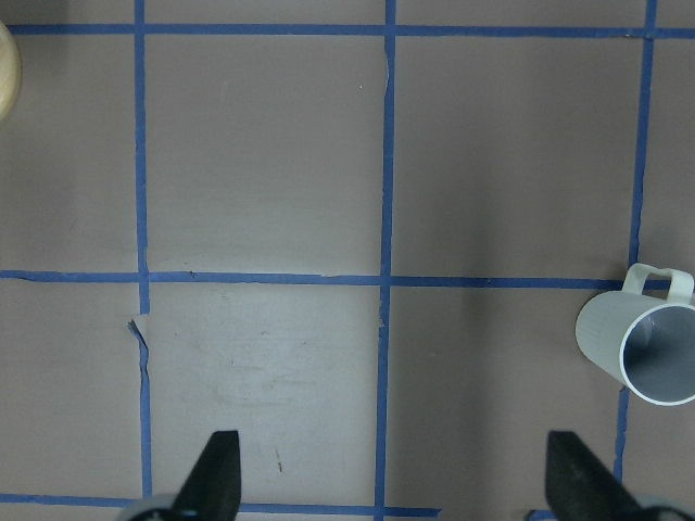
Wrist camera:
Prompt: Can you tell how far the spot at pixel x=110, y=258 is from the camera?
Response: 19.8 inches.

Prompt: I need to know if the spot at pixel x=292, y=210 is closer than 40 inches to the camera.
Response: Yes.

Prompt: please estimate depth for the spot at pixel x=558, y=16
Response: 18.6 inches.

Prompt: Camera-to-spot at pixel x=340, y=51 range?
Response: 18.9 inches.

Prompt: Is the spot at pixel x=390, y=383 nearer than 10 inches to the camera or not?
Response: No.

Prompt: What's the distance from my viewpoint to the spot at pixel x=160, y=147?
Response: 19.4 inches.

